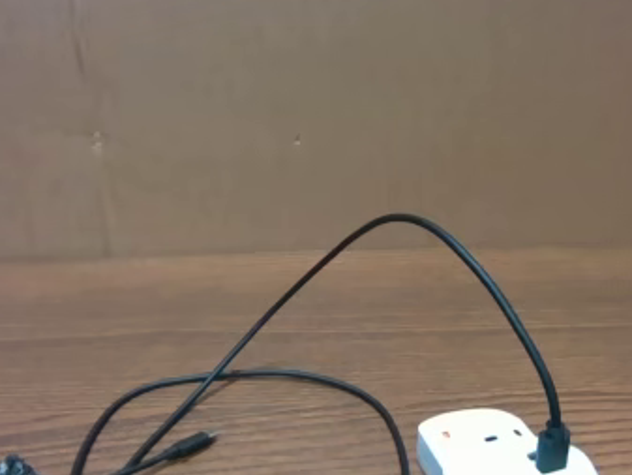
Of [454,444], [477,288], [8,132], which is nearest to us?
[454,444]

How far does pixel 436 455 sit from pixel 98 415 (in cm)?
22.1

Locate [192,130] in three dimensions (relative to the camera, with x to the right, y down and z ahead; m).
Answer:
(-0.117, -0.101, 0.598)

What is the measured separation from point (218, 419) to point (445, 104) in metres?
0.370

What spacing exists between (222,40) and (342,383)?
1.093 ft

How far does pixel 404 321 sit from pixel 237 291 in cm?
15.7

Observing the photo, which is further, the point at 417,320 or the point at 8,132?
the point at 8,132

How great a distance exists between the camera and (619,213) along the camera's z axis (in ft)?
2.086

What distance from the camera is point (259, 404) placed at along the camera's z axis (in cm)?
40.6

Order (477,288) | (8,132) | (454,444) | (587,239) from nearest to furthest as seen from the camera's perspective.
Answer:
(454,444), (477,288), (8,132), (587,239)

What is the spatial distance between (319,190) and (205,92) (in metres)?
0.143

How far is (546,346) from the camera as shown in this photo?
46.4cm

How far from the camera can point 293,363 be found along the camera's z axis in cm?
45.0

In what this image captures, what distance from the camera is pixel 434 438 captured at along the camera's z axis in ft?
1.093

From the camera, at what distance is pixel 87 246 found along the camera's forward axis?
63.6 centimetres

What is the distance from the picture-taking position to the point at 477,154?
611 millimetres

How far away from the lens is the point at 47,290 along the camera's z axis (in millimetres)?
572

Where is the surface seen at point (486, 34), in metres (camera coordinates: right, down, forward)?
(0.160, -0.189, 0.570)

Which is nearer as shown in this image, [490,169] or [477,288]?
[477,288]

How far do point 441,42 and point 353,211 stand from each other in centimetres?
18.3

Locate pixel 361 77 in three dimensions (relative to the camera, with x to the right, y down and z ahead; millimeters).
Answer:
(44, -150, 583)

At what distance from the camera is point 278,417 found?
1.289 feet

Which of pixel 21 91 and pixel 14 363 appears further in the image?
pixel 21 91
